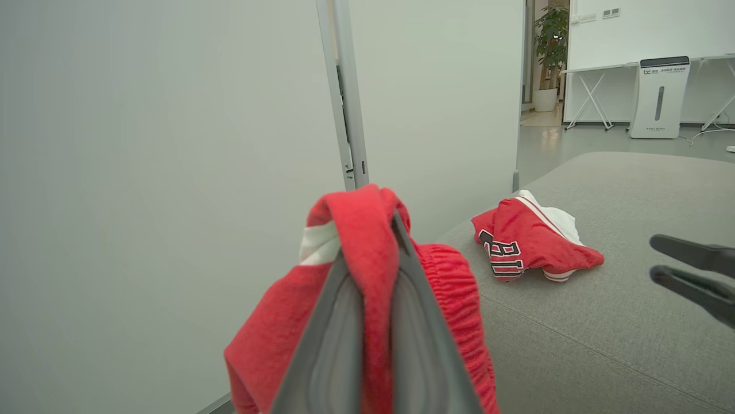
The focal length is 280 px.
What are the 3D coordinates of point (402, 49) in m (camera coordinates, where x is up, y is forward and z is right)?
(0.406, 0.767, 0.095)

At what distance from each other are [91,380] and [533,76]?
5.311 meters

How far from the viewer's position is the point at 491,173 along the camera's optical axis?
1.209 meters

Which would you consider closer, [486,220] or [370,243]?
[370,243]

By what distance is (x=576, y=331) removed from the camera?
1.196 feet

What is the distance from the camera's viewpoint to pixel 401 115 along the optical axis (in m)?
0.807

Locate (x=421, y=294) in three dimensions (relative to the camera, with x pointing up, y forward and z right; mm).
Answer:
(-23, 67, 13)

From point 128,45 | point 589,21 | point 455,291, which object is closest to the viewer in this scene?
point 455,291

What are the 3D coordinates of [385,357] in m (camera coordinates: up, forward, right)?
(-0.038, 0.066, 0.004)

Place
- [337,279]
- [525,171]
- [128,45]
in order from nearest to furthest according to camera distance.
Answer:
[337,279], [128,45], [525,171]

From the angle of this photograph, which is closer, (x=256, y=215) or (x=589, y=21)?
(x=256, y=215)

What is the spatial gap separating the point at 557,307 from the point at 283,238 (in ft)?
1.725

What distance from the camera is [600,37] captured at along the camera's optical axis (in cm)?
298.2

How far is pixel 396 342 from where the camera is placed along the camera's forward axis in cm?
6.2

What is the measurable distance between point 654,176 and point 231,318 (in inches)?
43.78

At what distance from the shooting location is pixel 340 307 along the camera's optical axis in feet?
0.212

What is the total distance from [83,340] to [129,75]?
43.1 cm

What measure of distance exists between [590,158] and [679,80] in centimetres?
269.0

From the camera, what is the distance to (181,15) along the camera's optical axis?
17.39 inches

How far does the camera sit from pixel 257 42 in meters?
0.527

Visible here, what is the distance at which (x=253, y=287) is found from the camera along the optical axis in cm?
60.9

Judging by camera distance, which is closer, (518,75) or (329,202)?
(329,202)

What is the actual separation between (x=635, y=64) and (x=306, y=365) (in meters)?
4.064
